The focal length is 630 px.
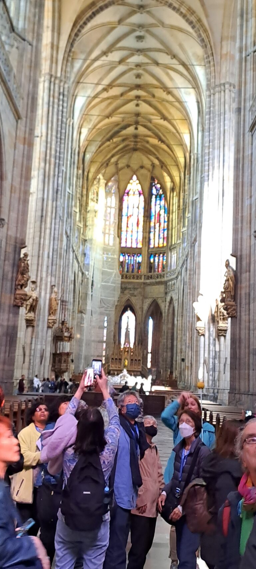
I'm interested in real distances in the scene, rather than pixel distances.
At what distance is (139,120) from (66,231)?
12.2m

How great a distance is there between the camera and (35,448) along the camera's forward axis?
487 cm

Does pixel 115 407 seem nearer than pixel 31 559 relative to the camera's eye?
No

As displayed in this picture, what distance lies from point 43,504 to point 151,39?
2945 cm

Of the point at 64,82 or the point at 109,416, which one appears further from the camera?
the point at 64,82

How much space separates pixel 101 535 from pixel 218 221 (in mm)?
20772

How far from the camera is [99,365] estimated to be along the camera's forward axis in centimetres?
560

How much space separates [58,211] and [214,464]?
79.7ft

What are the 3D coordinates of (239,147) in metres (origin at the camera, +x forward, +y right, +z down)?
(17.36, 3.09, -3.80)

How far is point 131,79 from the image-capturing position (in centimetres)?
3508

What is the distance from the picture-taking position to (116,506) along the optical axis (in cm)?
484

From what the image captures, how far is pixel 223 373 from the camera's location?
21.3m

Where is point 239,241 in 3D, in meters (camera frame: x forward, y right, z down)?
(16.49, 2.93, -1.12)

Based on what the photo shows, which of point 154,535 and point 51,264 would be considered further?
point 51,264

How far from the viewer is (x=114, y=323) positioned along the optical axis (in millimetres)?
50478

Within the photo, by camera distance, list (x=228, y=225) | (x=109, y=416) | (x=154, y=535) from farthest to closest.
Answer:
(x=228, y=225) > (x=154, y=535) > (x=109, y=416)

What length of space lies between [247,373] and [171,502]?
11116mm

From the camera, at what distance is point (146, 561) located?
19.8ft

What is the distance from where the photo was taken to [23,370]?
22.5m

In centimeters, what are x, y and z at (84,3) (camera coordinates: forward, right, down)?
(2611, -182, -1177)

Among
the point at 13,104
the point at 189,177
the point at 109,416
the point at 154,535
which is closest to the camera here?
the point at 109,416

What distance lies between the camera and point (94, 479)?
3.90 m

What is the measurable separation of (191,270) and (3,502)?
32582 millimetres
